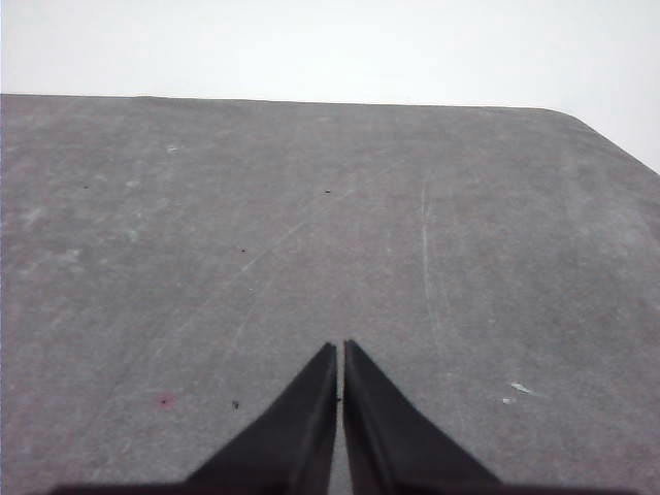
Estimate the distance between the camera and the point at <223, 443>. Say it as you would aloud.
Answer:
twenty-three centimetres
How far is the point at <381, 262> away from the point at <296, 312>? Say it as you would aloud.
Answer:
nine centimetres
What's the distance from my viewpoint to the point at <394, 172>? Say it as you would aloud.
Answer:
fifty centimetres
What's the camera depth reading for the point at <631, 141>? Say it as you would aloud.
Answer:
seventy-four centimetres
